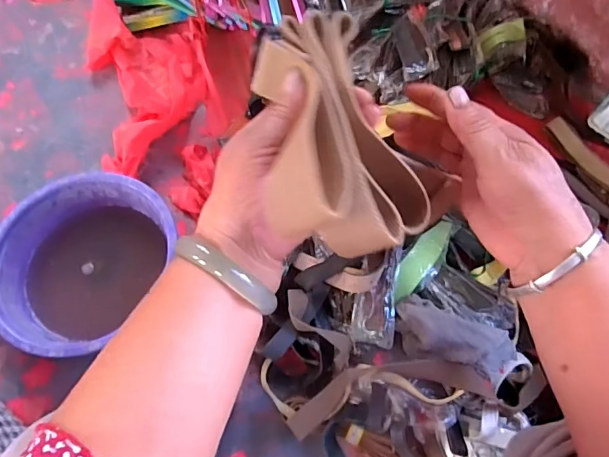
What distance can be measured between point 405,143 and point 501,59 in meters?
0.721

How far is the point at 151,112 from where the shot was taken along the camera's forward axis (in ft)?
3.120

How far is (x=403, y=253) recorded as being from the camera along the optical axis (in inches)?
27.14

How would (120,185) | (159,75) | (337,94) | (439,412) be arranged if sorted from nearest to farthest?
(337,94) < (439,412) < (120,185) < (159,75)

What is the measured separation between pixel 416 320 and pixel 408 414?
14.9 centimetres

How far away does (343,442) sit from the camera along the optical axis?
72.2 centimetres

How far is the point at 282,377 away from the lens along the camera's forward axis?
2.542 feet

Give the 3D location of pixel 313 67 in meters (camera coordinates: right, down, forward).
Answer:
(0.006, -0.101, 0.287)

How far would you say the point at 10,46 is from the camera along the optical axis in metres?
1.068

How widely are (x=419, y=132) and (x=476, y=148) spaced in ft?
0.247

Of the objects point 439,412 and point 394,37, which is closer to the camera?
point 439,412

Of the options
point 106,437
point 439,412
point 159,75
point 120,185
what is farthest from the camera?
point 159,75

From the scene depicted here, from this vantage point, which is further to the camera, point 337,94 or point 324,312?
point 324,312

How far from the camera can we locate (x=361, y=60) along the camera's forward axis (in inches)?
34.30

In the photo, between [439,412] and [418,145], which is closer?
[418,145]

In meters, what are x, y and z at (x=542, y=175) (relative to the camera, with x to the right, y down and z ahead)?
(0.140, -0.031, 0.265)

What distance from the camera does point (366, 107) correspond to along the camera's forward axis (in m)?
0.277

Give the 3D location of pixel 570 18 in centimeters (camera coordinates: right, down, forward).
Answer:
(54.9, -43.2, 90.8)

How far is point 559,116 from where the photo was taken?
3.071 feet

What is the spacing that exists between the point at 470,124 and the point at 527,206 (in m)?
0.059

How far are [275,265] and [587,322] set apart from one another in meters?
0.186

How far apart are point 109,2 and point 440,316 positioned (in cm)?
98.8

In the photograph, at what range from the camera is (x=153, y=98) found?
96.9 centimetres
